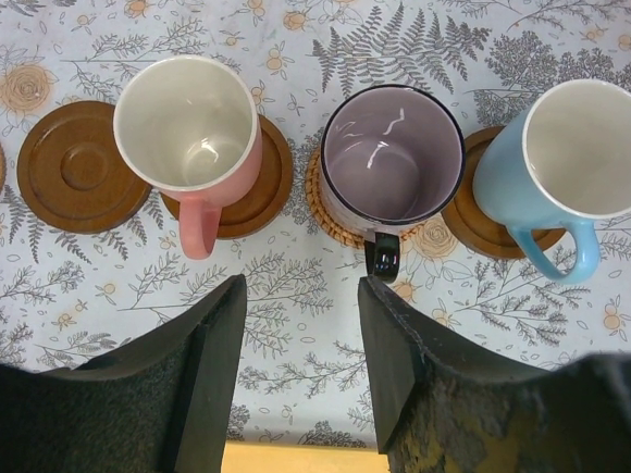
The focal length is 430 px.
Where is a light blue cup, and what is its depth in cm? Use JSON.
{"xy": [583, 158], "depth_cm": 28.7}
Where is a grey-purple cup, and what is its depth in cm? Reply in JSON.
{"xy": [390, 152], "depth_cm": 34.0}
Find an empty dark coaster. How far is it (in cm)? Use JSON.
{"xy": [84, 165], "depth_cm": 34.5}
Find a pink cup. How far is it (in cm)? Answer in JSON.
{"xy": [186, 125], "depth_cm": 30.8}
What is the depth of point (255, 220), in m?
0.335
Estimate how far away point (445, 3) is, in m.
0.374
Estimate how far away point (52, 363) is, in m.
0.329
